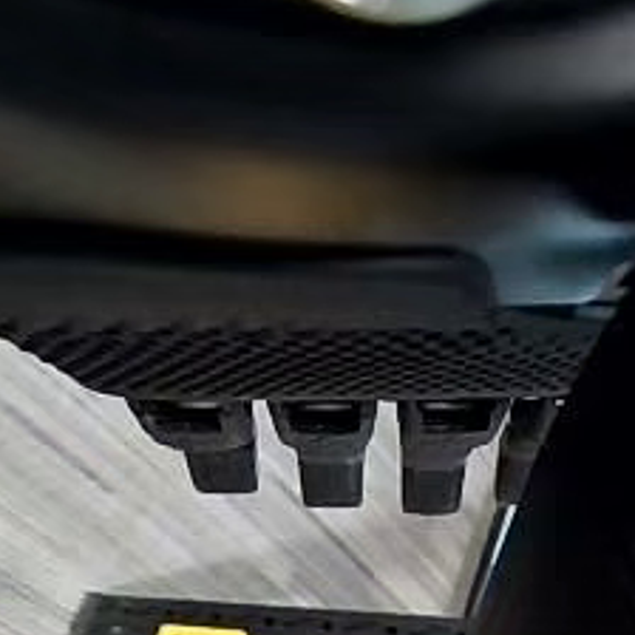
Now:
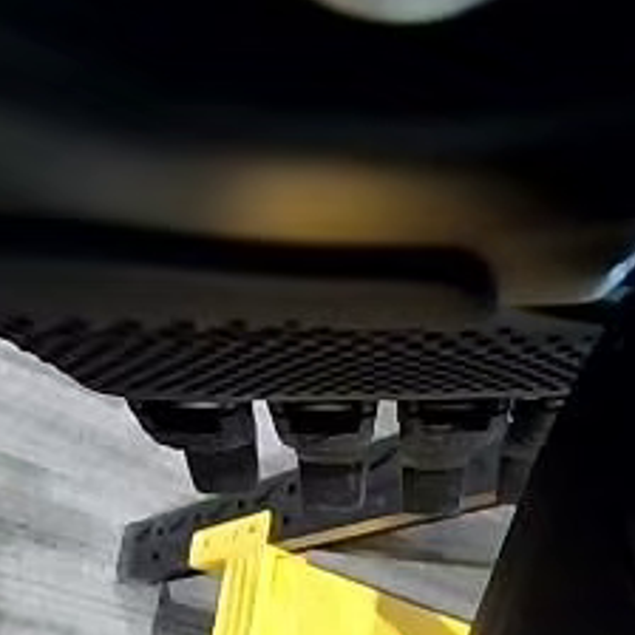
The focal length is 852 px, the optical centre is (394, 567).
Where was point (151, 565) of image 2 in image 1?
[105, 634]
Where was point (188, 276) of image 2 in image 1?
on the gripper
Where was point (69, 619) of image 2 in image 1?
out of view
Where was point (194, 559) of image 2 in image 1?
out of view
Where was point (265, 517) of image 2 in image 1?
out of view
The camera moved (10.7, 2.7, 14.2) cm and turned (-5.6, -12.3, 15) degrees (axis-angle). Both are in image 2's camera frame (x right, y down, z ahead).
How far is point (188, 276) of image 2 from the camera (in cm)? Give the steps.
Match in image 1: it moves with the camera, so can't triangulate
Depth ≈ 6.3 cm
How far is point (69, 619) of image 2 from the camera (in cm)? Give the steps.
Match in image 1: out of view, so can't triangulate
Depth ≈ 64.5 cm
